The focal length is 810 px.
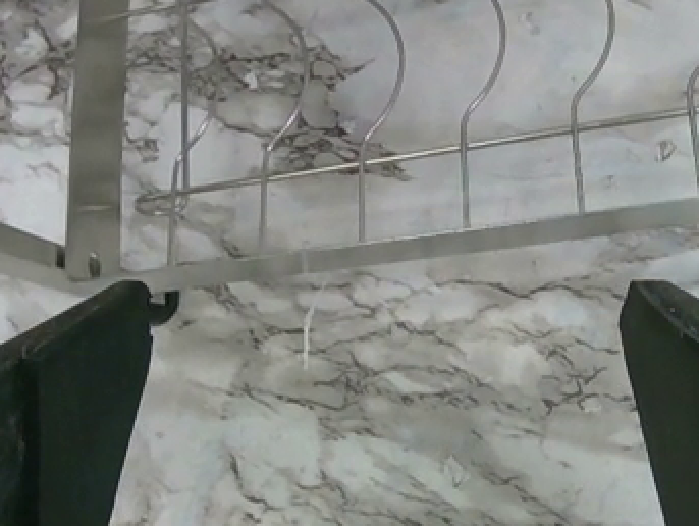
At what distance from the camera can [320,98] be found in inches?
13.91

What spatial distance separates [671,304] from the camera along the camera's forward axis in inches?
4.81

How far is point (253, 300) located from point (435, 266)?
79 mm

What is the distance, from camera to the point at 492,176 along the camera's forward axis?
0.319 metres

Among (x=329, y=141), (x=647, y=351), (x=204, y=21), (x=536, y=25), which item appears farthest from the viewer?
(x=204, y=21)

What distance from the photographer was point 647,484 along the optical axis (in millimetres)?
278

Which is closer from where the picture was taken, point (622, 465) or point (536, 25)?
point (622, 465)

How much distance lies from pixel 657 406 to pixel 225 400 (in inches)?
9.35

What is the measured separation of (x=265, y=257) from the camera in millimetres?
347

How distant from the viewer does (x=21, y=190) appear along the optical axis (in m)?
0.401

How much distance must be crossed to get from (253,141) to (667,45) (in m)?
0.181

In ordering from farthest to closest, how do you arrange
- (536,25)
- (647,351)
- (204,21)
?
(204,21) > (536,25) > (647,351)

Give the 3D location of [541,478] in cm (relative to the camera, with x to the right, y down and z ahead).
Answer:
(6.9, 7.7, 29.1)

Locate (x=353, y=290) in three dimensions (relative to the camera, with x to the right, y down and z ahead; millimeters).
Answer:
(2, 11, 330)

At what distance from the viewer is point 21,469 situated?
0.105m

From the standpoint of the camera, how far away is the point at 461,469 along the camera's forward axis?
11.88 inches

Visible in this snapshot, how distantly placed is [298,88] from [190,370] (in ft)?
0.427

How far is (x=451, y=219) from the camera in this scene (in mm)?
322

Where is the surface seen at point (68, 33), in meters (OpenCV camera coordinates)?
(-0.142, -0.116, 0.410)

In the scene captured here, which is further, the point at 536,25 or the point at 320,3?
the point at 320,3

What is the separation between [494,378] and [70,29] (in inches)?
10.84

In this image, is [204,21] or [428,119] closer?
[428,119]

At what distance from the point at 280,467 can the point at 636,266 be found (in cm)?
15.9
